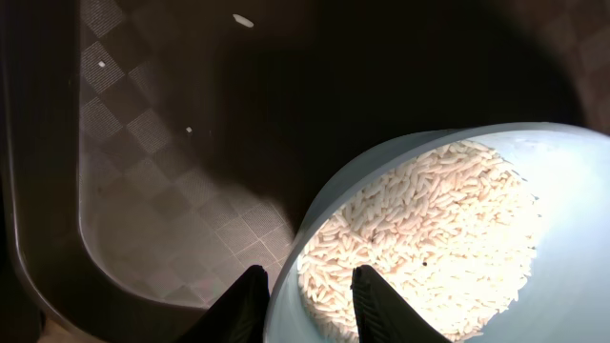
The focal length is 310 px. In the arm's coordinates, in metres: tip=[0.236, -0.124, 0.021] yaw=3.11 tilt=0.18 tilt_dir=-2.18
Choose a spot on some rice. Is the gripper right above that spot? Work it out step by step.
Rice: pixel (439, 224)
Going straight down, the gripper lands at: (300, 251)
Gap right in the picture ≈ 0.050 m
Gap up in the picture ≈ 0.011 m
Picture right, in the arm's axes = (cos(yaw), sin(yaw)) = (cos(3.11), sin(3.11)) = (-1.000, 0.032)
Picture up, in the arm's axes = (-sin(yaw), cos(yaw)) = (-0.032, -1.000)
Move = gap right · picture right + gap up · picture up = 0.050 · (-1.000, 0.032) + 0.011 · (-0.032, -1.000) = (-0.050, -0.009) m
Goal = tip + move = (0.236, -0.124) + (-0.050, -0.009) = (0.186, -0.133) m
Length of the move = √((-0.050)² + (-0.009)²) = 0.051 m
Lined up (within 0.02 m)? 0.051 ≥ 0.02, so no
